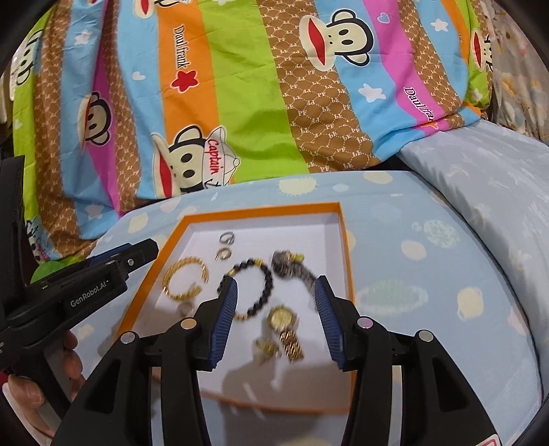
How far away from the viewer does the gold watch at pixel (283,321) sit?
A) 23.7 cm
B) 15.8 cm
B) 15.8 cm
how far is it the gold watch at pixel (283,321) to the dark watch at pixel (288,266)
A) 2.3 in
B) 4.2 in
A) 2.3 in
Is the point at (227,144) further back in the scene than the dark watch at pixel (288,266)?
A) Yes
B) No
A) Yes
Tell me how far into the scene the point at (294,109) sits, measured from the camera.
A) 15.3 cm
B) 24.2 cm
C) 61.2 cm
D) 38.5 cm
D) 38.5 cm
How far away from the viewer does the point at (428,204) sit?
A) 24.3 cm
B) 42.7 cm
A) 24.3 cm
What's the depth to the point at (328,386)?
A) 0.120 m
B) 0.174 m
A) 0.120 m
